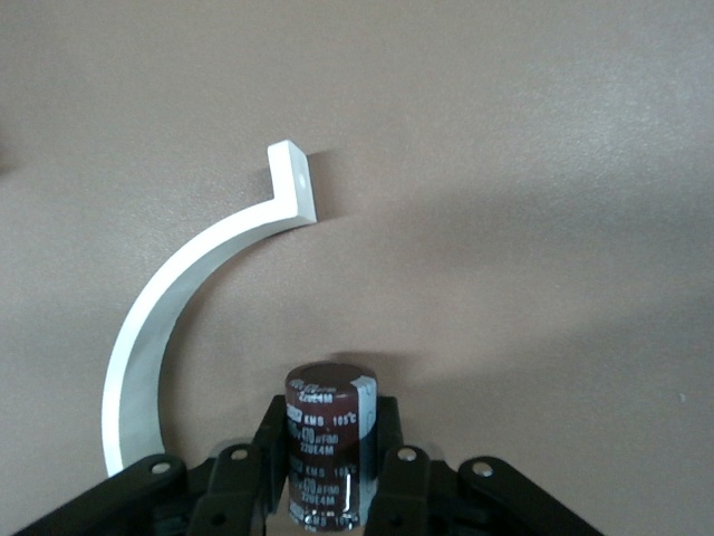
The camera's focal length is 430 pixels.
distance from camera to pixel x=96, y=107: 7 inches
depth at pixel x=522, y=509: 4 inches
measured depth of pixel x=119, y=277: 7 inches
pixel x=37, y=132 z distance from camera: 7 inches
